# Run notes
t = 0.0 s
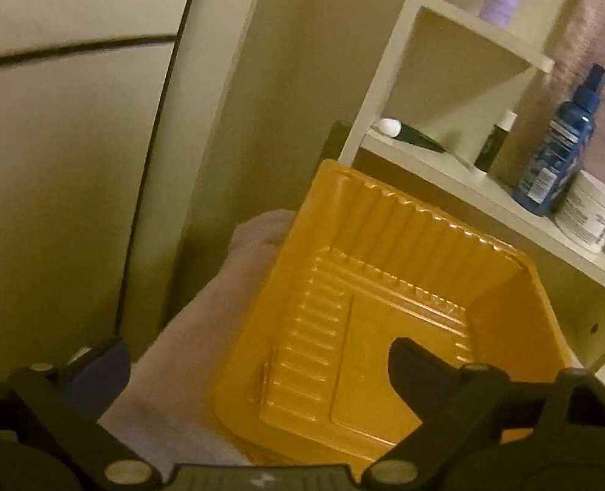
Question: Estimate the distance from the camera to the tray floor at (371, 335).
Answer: Approximately 31.1 centimetres.

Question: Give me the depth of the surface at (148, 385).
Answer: Approximately 21.5 centimetres.

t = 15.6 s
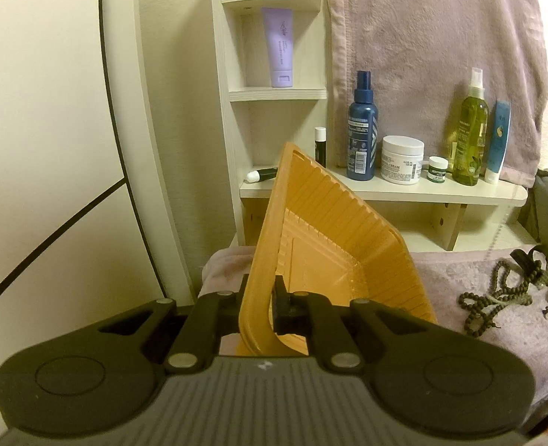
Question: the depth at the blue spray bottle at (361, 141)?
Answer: Approximately 34.3 centimetres.

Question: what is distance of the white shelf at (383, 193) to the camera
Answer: Approximately 34.6 centimetres.

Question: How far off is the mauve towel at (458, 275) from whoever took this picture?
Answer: Approximately 32.3 centimetres.

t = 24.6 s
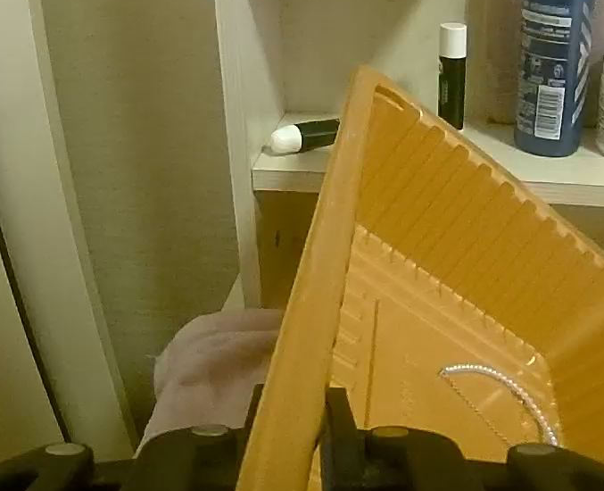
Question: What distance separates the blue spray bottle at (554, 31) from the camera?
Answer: Approximately 32.3 centimetres.

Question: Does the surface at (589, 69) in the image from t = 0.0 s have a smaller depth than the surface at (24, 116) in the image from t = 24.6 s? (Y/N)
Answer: Y.

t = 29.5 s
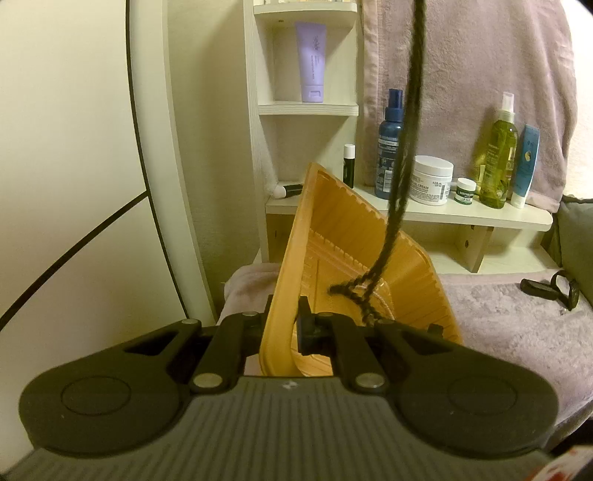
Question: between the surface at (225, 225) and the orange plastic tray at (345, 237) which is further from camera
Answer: The surface at (225, 225).

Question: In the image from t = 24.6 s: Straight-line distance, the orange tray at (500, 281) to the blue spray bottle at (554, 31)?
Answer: Approximately 13.7 centimetres.

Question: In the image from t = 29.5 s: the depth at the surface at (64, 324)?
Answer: Approximately 24.0 centimetres.

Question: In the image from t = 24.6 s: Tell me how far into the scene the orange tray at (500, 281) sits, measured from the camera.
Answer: Approximately 34.0 centimetres.

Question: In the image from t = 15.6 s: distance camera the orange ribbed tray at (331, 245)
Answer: Approximately 34.0 centimetres.

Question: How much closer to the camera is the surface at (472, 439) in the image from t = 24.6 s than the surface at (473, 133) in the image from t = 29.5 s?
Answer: 7.0 centimetres.

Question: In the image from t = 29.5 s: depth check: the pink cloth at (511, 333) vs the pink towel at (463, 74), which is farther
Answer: The pink towel.

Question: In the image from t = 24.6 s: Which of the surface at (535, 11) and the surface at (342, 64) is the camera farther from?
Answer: The surface at (342, 64).

